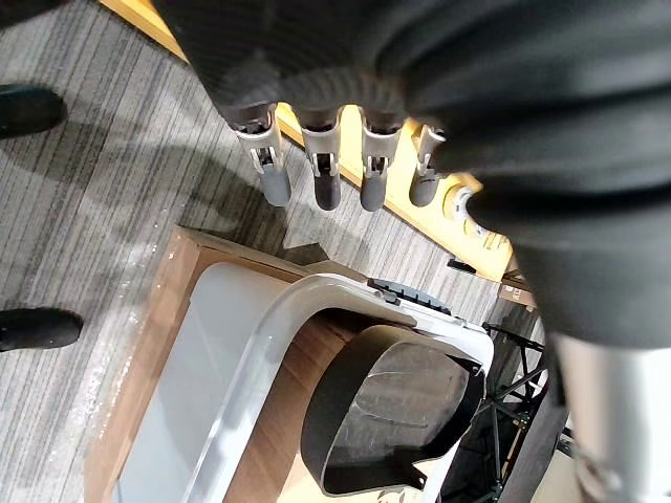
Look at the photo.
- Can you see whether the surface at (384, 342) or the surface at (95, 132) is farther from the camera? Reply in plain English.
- The surface at (95, 132) is the more distant one.
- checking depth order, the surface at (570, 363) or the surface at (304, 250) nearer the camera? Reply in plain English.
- That's the surface at (570, 363).
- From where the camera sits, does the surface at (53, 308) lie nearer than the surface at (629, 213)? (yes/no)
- no
